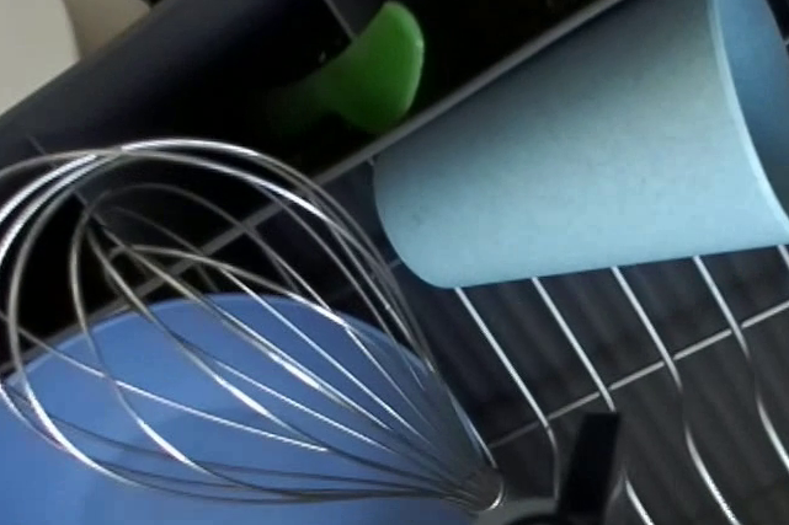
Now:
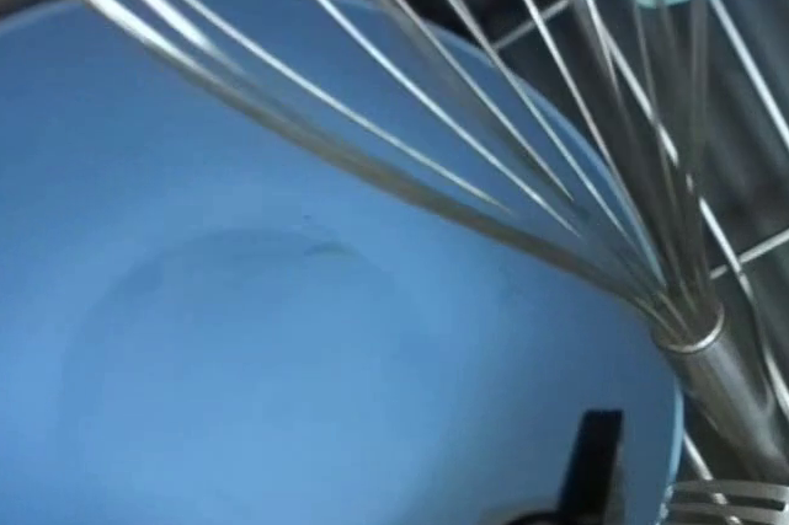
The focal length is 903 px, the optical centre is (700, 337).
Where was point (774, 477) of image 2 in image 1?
out of view
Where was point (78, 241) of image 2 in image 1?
[91, 436]
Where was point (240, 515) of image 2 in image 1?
out of view
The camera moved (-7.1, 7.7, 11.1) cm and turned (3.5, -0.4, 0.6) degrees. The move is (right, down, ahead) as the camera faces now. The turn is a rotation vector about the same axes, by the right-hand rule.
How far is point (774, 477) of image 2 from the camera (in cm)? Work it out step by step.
Match in image 1: out of view, so can't triangulate
Depth ≈ 26.9 cm
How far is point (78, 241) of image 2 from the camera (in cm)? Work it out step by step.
Match in image 1: (91, 436)
Lens distortion: small
Without the rotation = (91, 436) rotated by (-3.5, 0.4, -0.6) degrees = (96, 498)
Parallax in y = 498 - 241 = 257 px
Pixels from centre = 498 - 337 = 161 px
Depth = (focal length * move down - pixels from centre * move ahead) / parallax = (903 * 7.7 - 161 * 11.1) / 257 = (6953.1 - 1787.1) / 257 = 5166 / 257 = 20.1 cm
